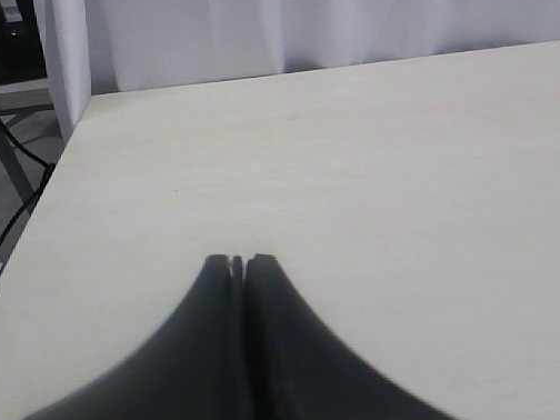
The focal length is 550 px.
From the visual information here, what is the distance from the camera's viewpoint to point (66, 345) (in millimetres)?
360

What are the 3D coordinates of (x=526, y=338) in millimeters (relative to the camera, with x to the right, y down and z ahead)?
(144, 75, 339)

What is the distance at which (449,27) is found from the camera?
686 millimetres

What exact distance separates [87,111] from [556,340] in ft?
1.73

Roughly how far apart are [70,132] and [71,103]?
0.115 feet

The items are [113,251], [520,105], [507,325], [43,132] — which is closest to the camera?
[507,325]

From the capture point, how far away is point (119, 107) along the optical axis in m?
0.64

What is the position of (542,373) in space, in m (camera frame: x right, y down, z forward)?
(0.144, 0.090, 0.320)

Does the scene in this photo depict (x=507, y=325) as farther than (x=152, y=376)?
Yes

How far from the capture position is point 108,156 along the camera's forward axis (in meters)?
0.55

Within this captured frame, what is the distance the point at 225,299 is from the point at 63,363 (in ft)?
0.97

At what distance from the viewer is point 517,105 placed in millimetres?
562

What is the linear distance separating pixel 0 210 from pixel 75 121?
1.23 metres

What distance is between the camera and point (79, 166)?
540mm

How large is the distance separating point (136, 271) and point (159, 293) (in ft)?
0.11

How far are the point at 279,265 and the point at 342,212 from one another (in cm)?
7.9

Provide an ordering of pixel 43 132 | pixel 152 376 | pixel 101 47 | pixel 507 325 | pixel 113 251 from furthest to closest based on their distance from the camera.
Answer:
pixel 43 132
pixel 101 47
pixel 113 251
pixel 507 325
pixel 152 376

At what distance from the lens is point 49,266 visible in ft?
1.39

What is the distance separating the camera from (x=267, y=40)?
0.64m

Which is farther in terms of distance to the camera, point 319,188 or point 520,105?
point 520,105

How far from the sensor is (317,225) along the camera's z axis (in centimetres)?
43.6

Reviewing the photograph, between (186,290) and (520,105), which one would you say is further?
(520,105)

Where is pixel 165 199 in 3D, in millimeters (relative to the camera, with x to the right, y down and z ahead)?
(-102, -9, 481)
